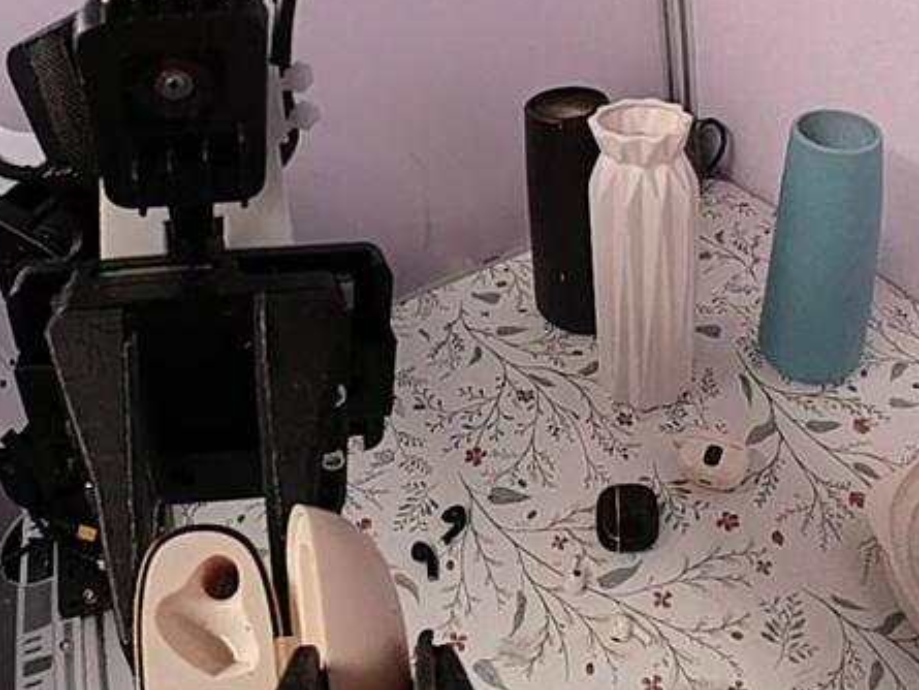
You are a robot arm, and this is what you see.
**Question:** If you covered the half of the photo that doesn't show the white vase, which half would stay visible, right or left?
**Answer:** right

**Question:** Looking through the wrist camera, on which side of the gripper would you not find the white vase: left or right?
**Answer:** left

